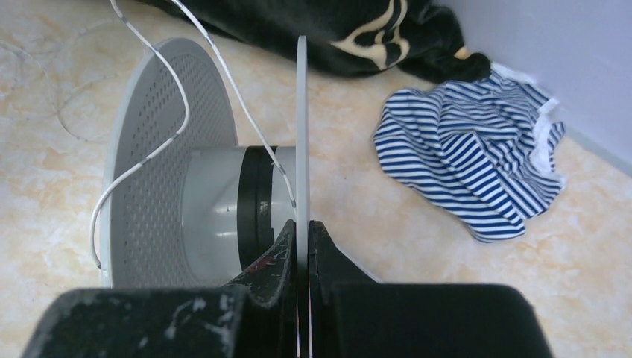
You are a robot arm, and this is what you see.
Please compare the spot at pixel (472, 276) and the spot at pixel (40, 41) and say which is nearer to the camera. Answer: the spot at pixel (472, 276)
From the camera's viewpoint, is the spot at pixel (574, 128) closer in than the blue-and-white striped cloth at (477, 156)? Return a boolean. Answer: false
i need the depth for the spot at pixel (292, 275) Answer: 8.4 cm
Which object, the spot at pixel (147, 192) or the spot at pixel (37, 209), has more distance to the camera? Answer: the spot at pixel (37, 209)
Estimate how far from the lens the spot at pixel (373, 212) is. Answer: 40.6 cm
